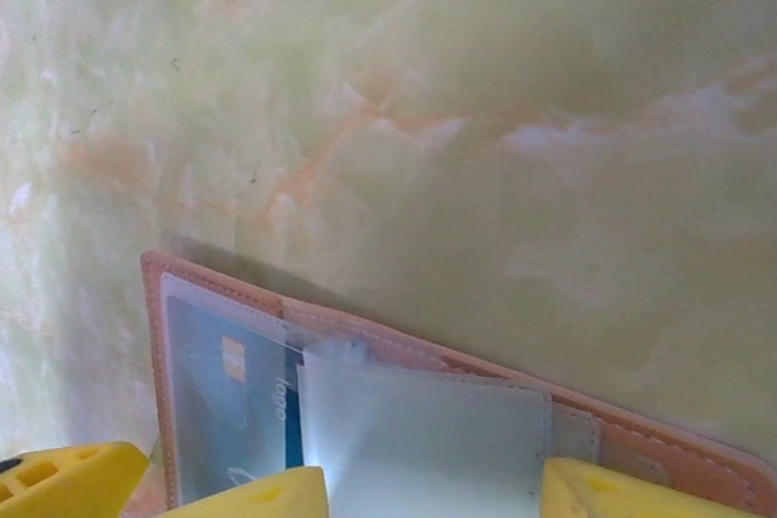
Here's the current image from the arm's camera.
To come at the teal credit card near (234, 375) from its side facing the gripper, should you approach it from its left or right, in the camera's view?
Right.

Should a rope on the whole card holder near (636, 446) be pulled rightwards to centre it in the frame?
No.

